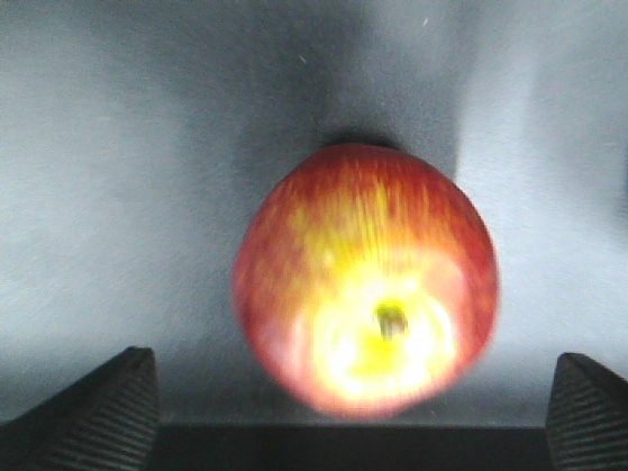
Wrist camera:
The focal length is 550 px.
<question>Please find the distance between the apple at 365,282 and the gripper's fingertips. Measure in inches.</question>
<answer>1.0 inches</answer>
